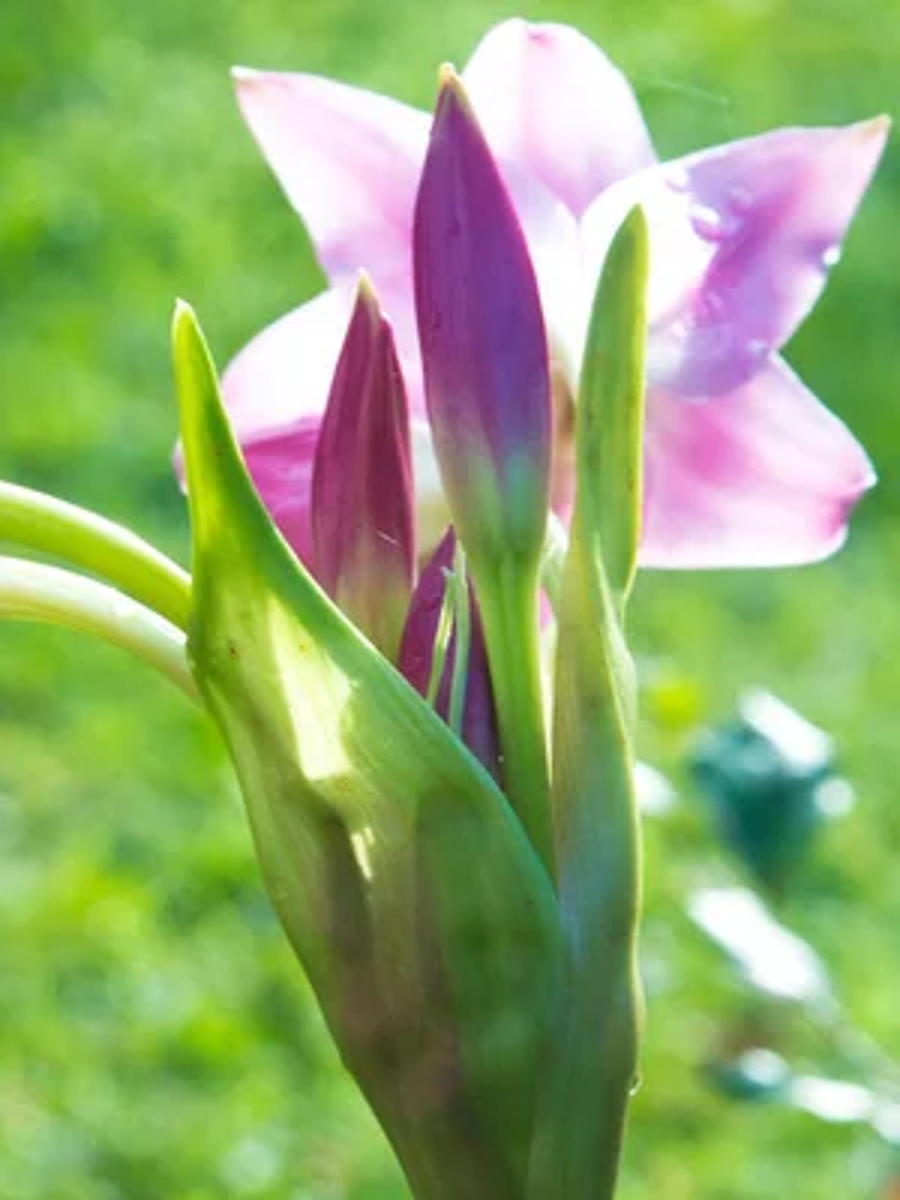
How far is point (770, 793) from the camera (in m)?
1.45
